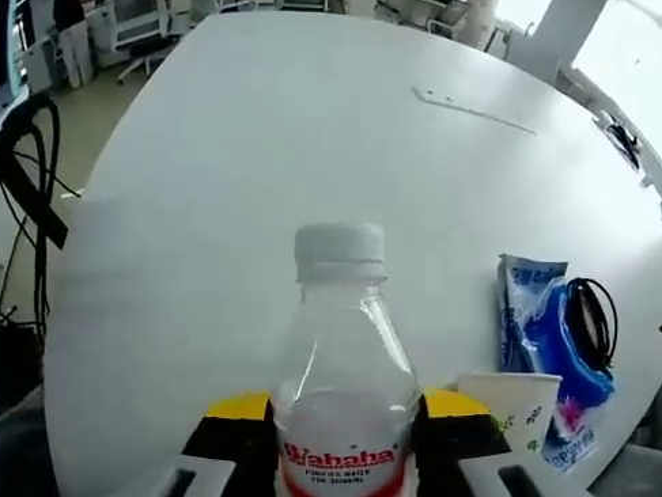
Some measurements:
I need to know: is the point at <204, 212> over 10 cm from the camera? yes
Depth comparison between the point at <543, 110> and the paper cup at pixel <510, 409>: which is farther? the point at <543, 110>
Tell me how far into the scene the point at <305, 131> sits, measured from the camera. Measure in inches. 11.8 in
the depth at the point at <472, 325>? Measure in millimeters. 205 mm
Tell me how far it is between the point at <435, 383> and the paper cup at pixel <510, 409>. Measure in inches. 2.6 in
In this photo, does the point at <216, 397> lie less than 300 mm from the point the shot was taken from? yes
